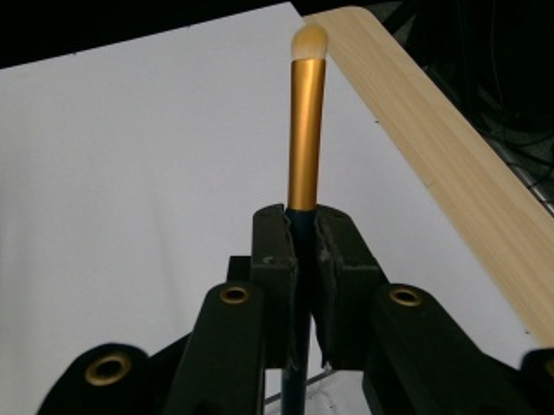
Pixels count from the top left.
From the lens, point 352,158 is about 32.7cm away.
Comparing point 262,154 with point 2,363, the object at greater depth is point 262,154.
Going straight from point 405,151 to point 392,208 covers 8.9cm.
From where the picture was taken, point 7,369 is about 23.2cm away.
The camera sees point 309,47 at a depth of 8.6cm.
